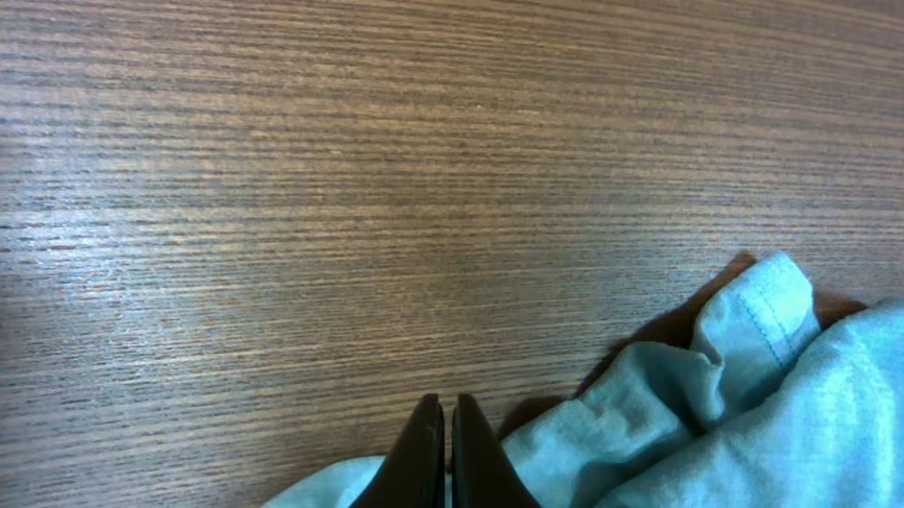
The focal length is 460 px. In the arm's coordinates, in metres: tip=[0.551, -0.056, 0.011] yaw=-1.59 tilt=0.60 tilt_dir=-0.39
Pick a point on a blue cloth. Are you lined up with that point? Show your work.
Blue cloth: pixel (749, 421)
Spot straight below the gripper: (430, 398)
Error right in the picture ≈ 0.080 m
Error up in the picture ≈ -0.006 m
Picture right, in the arm's axes = (cos(yaw), sin(yaw)) = (cos(-1.59), sin(-1.59)) = (-0.019, -1.000)
Picture up, in the arm's axes = (-sin(yaw), cos(yaw)) = (1.000, -0.019)
Move = error right × picture right + error up × picture up = 0.080 × (-0.019, -1.000) + (-0.006) × (1.000, -0.019) = (-0.008, -0.080) m
Target = tip + move = (0.551, -0.056) + (-0.008, -0.080) = (0.543, -0.136) m
Distance to move = √((-0.008)² + (-0.080)²) = 0.080 m
Lined up (within 0.02 m)? 0.080 ≥ 0.02, so no
